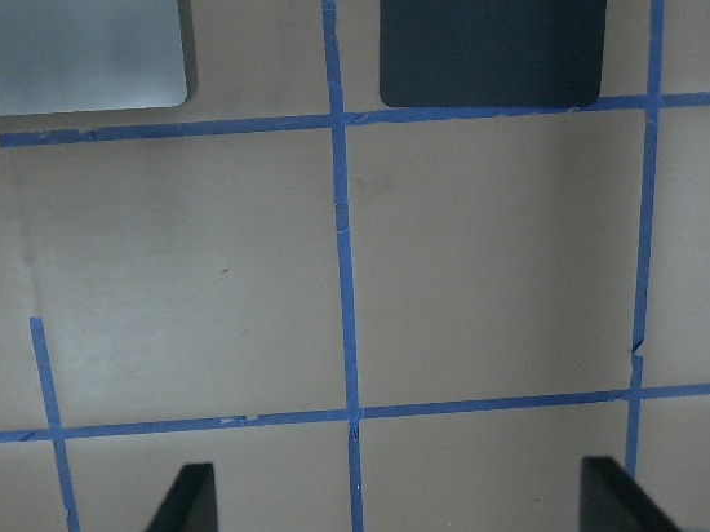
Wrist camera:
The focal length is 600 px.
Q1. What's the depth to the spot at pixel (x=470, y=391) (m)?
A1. About 0.504 meters

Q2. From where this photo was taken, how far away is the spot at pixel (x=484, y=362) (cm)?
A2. About 49.8 centimeters

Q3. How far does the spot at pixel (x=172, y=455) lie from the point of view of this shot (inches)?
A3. About 19.9 inches

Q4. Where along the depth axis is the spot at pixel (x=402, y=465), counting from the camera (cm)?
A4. About 51.8 centimeters

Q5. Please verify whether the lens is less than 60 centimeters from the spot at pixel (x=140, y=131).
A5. Yes

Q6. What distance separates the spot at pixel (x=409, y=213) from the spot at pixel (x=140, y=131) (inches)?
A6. About 8.3 inches

